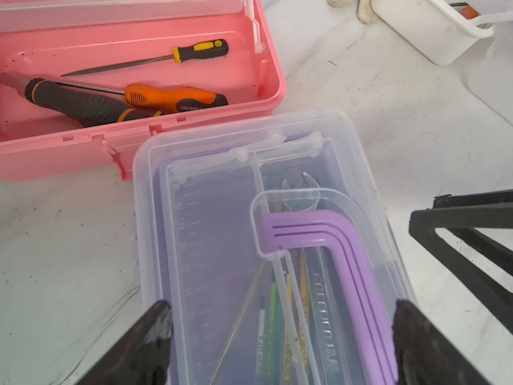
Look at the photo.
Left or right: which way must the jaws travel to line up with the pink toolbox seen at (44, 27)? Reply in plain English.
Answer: Confirmed: left.
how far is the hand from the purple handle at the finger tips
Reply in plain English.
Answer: 6.7 cm.
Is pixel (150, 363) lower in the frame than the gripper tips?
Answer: Yes.
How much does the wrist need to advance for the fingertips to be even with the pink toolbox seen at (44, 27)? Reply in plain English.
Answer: Estimated 21.0 cm.
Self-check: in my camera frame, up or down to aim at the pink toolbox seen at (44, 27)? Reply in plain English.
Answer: The gripper should go up.
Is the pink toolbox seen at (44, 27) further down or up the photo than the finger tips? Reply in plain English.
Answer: The pink toolbox seen at (44, 27) is further up in the photo.
